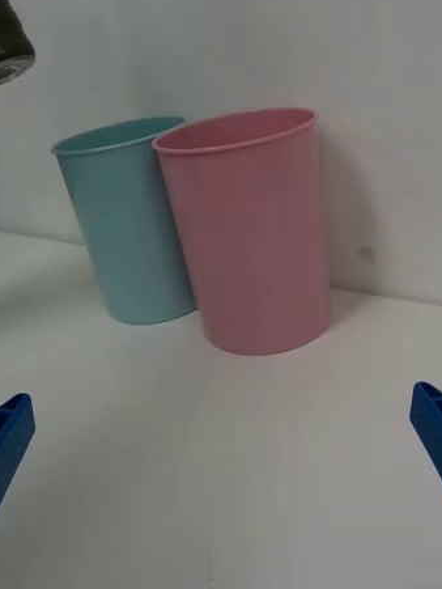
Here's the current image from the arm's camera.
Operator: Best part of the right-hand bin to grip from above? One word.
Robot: Rim
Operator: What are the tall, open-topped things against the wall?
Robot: They are two bins.
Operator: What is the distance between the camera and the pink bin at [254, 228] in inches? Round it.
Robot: 18 inches
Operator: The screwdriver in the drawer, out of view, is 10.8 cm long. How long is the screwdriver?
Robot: 10.8 cm
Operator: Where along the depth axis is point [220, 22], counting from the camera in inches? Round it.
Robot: 22 inches
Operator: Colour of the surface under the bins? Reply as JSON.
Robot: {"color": "white"}
